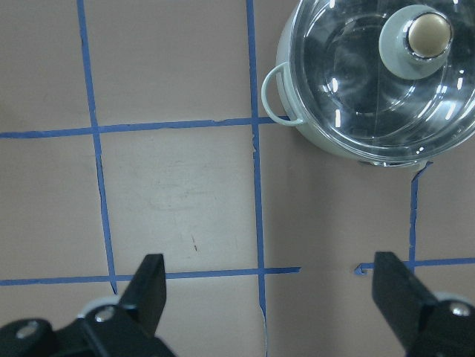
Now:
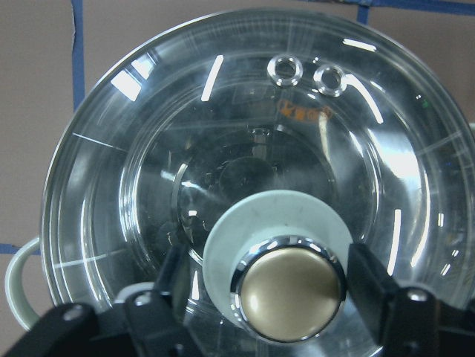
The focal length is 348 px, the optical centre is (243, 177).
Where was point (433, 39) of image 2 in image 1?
out of view
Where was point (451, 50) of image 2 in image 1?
out of view
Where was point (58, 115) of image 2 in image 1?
[238, 33]
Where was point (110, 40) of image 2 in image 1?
out of view
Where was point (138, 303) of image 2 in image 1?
on the gripper
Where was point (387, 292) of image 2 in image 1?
on the gripper
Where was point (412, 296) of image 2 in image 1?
on the gripper
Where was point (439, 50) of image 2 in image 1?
out of view
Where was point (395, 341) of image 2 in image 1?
on the gripper
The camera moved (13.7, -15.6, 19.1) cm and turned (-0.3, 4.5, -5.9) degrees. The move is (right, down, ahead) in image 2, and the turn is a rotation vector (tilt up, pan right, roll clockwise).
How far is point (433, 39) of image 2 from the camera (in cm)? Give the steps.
Match in image 1: out of view, so can't triangulate
Estimated depth ≈ 30.5 cm
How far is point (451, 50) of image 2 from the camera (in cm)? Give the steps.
Match in image 1: out of view, so can't triangulate
Estimated depth ≈ 30.7 cm
